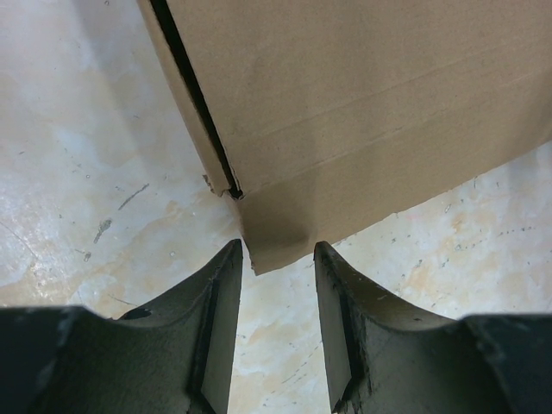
- What is the projected distance from the fingertips to the cardboard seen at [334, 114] along the approach direction? No need to be exact.
- 3 cm forward.
- Is the cardboard right of the gripper or left of it?
- right
